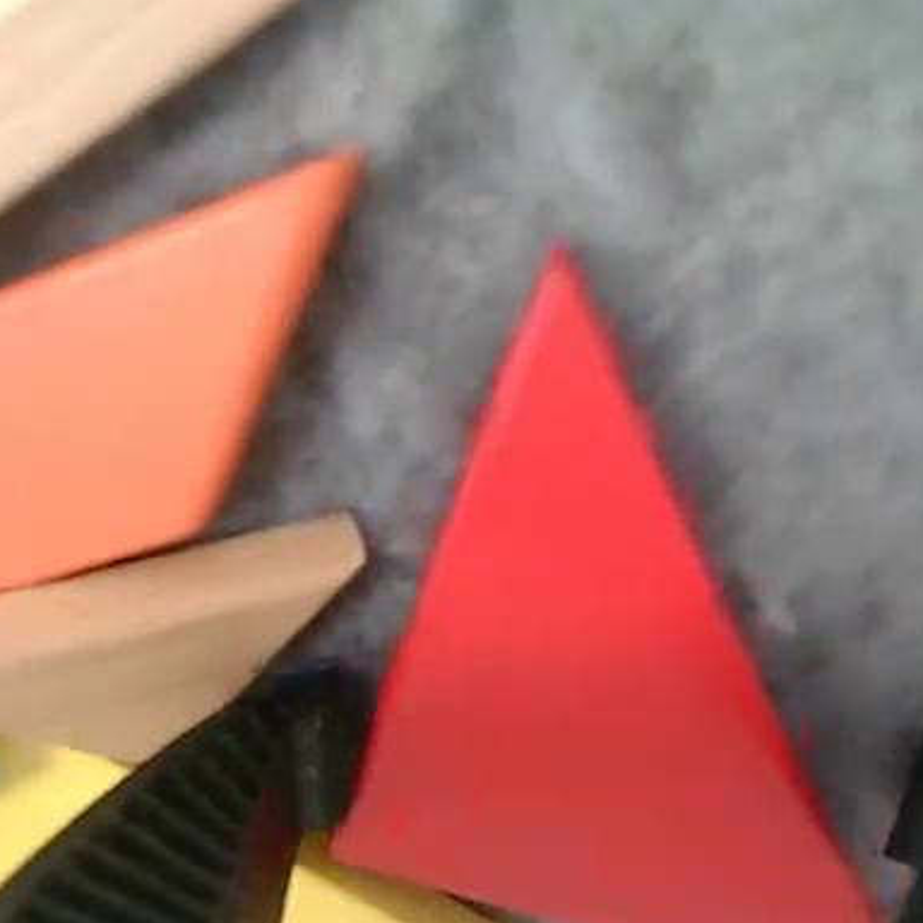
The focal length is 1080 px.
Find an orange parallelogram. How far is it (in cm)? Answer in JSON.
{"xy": [56, 412], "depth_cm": 9.2}
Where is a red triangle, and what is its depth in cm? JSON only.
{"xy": [585, 640], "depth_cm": 10.2}
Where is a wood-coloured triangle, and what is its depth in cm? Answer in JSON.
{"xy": [92, 640], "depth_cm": 10.0}
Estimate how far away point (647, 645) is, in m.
0.102
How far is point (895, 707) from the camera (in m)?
0.114
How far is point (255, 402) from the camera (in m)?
0.094
